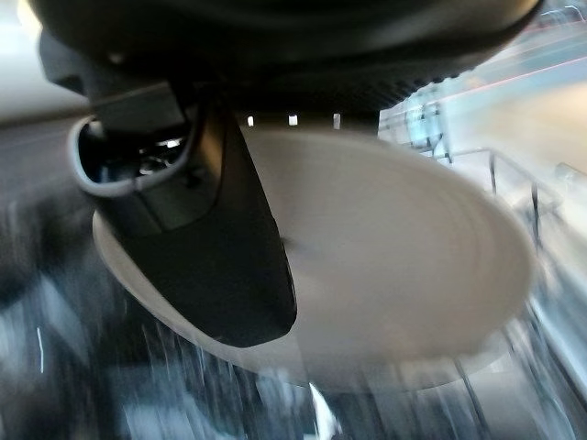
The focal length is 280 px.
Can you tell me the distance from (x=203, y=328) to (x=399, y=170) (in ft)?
0.297

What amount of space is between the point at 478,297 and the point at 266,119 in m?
0.119

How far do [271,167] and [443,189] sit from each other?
6.1cm

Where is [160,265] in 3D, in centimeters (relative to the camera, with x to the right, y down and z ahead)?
(-3.4, 1.0, 7.2)

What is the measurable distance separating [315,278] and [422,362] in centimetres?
8.1

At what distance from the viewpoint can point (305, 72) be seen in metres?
0.061

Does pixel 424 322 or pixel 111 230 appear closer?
pixel 111 230

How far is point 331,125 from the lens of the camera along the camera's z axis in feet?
0.294

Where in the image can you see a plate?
(386, 266)

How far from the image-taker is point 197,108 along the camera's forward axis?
56mm

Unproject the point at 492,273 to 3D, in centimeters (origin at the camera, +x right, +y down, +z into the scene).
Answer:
(8.3, 1.9, 11.6)

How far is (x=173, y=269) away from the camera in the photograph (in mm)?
74

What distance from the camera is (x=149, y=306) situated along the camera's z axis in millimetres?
171

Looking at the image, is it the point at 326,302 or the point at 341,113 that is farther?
the point at 326,302

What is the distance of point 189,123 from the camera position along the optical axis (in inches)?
2.19

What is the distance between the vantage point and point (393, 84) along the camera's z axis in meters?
0.067

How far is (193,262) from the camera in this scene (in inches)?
2.89

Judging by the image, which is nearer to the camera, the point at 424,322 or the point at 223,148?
the point at 223,148
